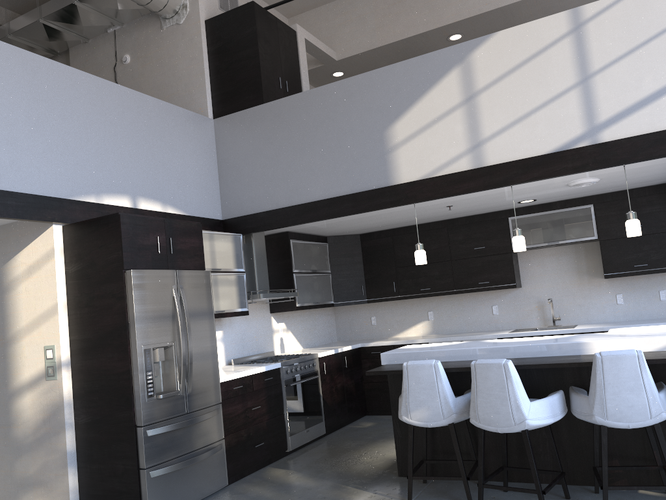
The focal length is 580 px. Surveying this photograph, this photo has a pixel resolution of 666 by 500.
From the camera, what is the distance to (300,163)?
5672mm

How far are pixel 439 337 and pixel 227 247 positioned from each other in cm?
276

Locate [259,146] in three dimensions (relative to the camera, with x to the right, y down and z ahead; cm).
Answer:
(-76, -115, 591)

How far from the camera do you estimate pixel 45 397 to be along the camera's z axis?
170 inches

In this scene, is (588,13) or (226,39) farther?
(226,39)

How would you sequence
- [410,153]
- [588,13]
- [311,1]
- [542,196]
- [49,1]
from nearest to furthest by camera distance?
[588,13] → [410,153] → [542,196] → [49,1] → [311,1]

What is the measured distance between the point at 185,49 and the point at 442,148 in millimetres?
3231

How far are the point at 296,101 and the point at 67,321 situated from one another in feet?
9.68

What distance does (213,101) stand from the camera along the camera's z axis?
20.6 feet

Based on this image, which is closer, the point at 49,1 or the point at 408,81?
the point at 408,81

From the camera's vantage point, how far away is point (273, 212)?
227 inches

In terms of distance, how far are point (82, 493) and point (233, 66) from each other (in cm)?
431

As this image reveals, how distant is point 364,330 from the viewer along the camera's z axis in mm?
7850

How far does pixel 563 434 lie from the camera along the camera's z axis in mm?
3944

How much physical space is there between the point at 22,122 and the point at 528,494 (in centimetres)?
440

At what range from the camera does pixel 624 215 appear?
611 cm

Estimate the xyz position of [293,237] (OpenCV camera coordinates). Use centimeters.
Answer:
(-46, -24, 669)

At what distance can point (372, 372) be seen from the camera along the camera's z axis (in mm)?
4196

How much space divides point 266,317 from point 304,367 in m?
0.94

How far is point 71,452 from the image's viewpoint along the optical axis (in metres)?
4.22

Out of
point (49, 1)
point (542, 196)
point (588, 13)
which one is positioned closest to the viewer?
point (588, 13)

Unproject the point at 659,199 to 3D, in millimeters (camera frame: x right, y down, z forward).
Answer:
(3376, -613, 5957)

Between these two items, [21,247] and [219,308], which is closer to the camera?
[21,247]
